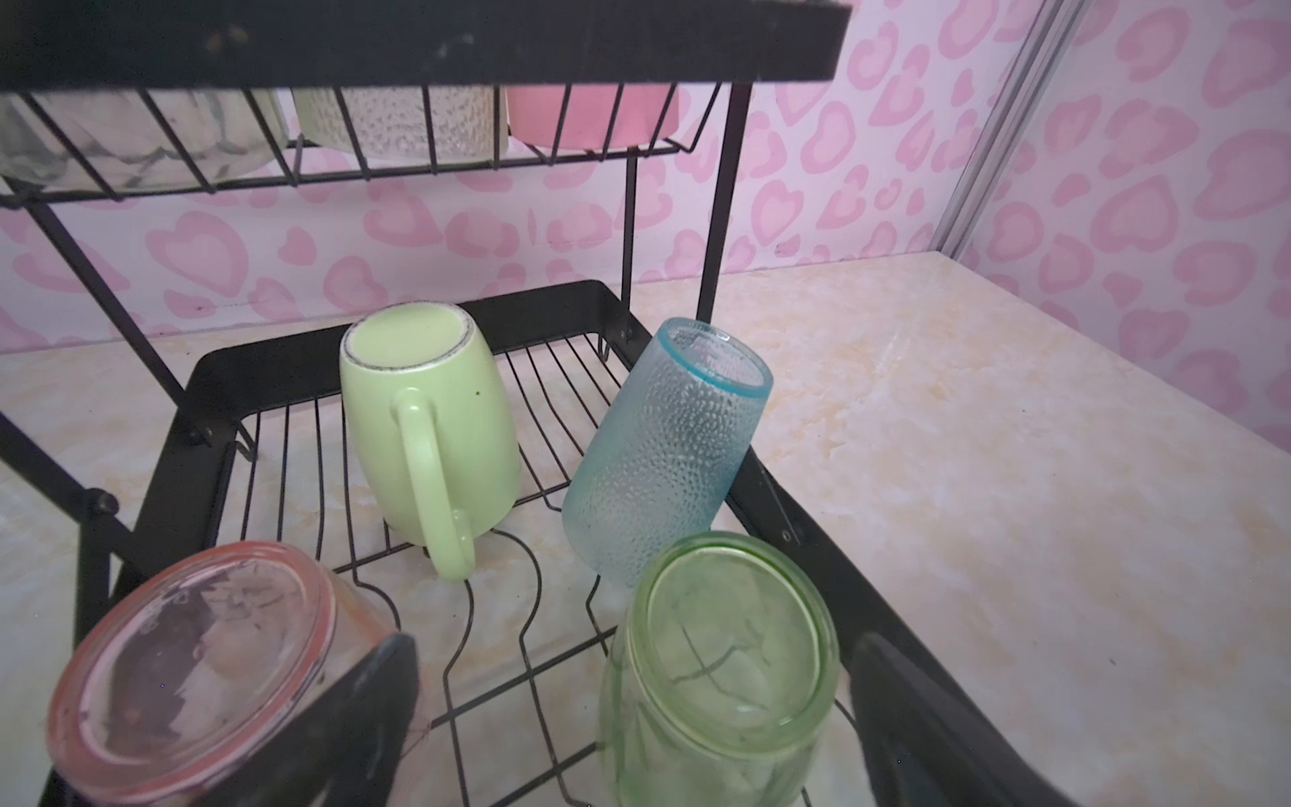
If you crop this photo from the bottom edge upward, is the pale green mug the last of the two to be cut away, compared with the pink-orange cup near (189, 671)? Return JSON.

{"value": "yes"}

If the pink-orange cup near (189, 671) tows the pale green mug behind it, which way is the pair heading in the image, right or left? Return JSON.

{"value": "left"}

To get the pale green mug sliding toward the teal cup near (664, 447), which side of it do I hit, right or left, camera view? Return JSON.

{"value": "left"}

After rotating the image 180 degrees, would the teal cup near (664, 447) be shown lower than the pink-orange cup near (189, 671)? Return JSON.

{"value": "yes"}

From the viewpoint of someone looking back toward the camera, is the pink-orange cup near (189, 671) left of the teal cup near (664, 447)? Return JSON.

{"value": "no"}

